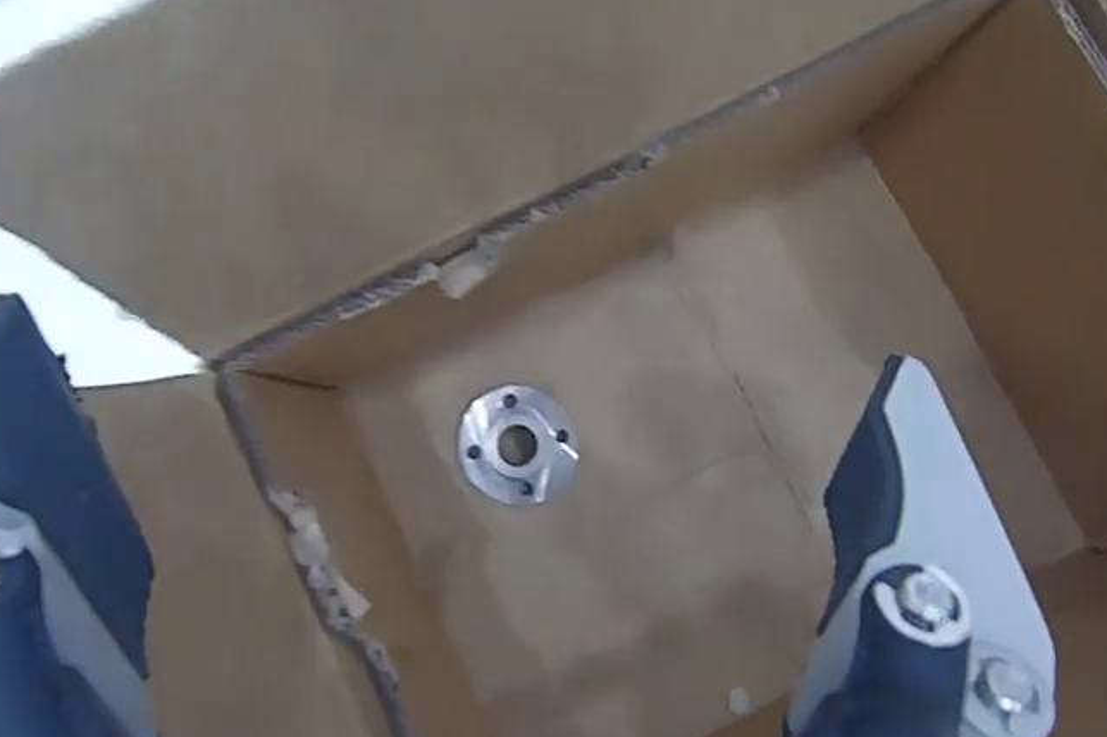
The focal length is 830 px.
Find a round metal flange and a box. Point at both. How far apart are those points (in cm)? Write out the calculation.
Round metal flange: at (517, 438), depth ≈ 39.4 cm
Box: at (723, 85), depth ≈ 24.2 cm
Gap across the image ≈ 13.5 cm
Depth gap = 39.4 - 24.2 = 15.2 cm
Distance = √(gap across the image² + depth gap²) = √(13.5² + 15.2²) = 20.3 cm
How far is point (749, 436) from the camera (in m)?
0.393
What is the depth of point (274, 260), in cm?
22.7
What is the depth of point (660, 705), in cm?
38.0
